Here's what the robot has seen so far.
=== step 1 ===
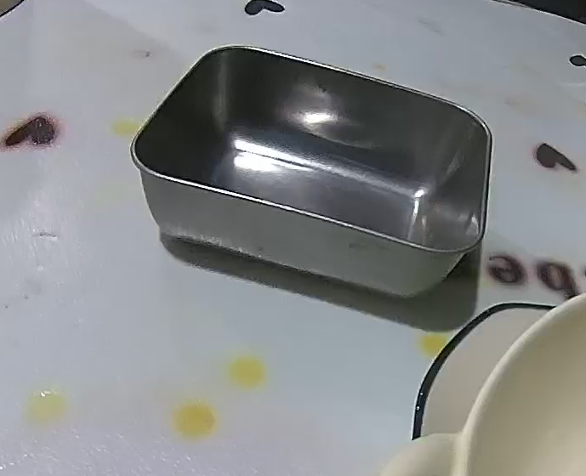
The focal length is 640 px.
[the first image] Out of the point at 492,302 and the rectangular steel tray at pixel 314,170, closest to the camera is the point at 492,302.
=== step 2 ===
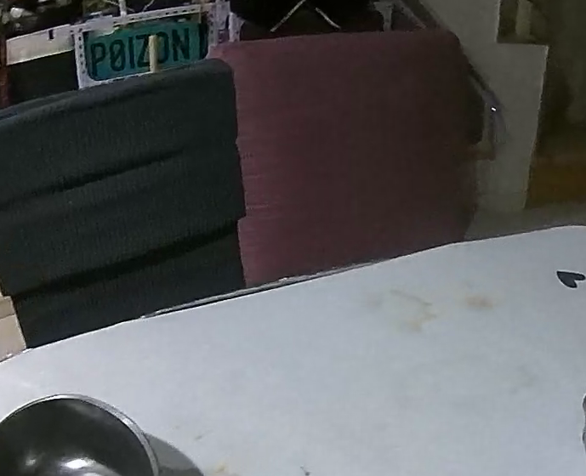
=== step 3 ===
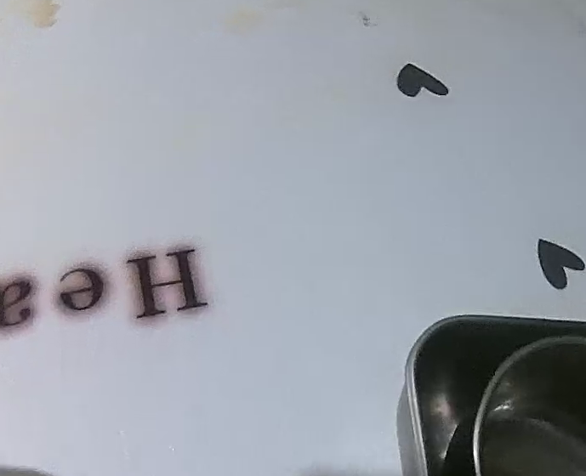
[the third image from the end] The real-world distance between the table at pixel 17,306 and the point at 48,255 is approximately 2.7cm.
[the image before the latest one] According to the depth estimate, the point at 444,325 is 43.7cm from the camera.
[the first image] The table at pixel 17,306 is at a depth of 22.9cm.
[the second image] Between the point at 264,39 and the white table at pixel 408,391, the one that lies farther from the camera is the point at 264,39.
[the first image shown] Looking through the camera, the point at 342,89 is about 28.7cm away.
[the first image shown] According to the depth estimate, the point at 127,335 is 22.5cm from the camera.
